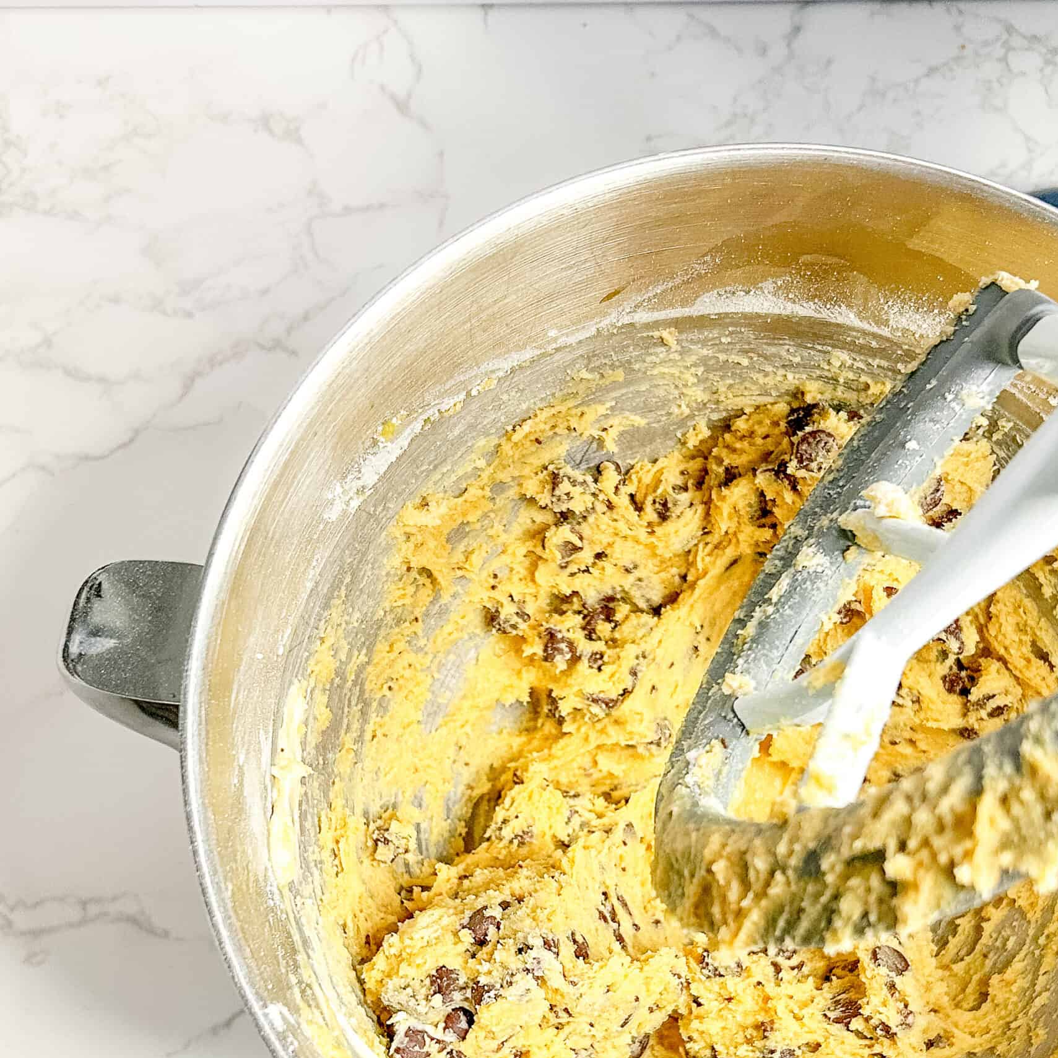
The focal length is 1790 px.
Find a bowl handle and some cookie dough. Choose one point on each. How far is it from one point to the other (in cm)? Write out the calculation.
Bowl handle: at (134, 642), depth ≈ 32.3 cm
Cookie dough: at (568, 829), depth ≈ 40.4 cm
Gap in the image plane ≈ 8.7 cm
Depth gap = 40.4 - 32.3 = 8.1 cm
Total distance = sqrt(gap in the image plane^2 + depth gap^2) = sqrt(8.7^2 + 8.1^2) = 11.9 cm
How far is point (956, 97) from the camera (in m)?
0.433
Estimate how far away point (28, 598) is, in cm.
41.4
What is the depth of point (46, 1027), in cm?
40.3
